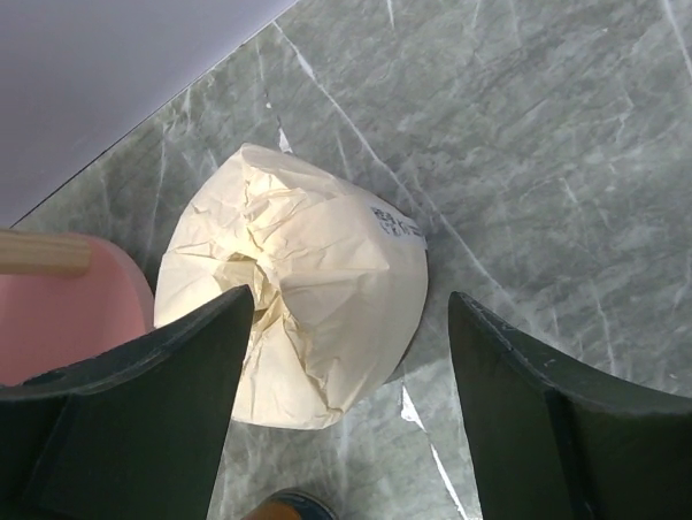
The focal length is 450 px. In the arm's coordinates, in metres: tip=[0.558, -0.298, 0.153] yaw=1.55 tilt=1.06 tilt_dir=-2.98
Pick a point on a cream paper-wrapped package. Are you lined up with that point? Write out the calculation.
Cream paper-wrapped package: at (330, 260)
Going straight down, the gripper lands at: (366, 301)
Error right in the picture: about -0.011 m
Error up in the picture: about 0.015 m
Picture right, in the arm's axes = (cos(yaw), sin(yaw)) = (cos(1.55), sin(1.55)) = (0.021, 1.000)
Picture up, in the arm's axes = (-sin(yaw), cos(yaw)) = (-1.000, 0.021)
Move = error right * picture right + error up * picture up = -0.011 * (0.021, 1.000) + 0.015 * (-1.000, 0.021) = (-0.015, -0.011) m
Goal = tip + move = (0.558, -0.298) + (-0.015, -0.011) = (0.543, -0.309) m
Length of the move = sqrt((-0.015)^2 + (-0.011)^2) = 0.019 m
Lined up (within 0.02 m)? 0.019 < 0.02, so yes
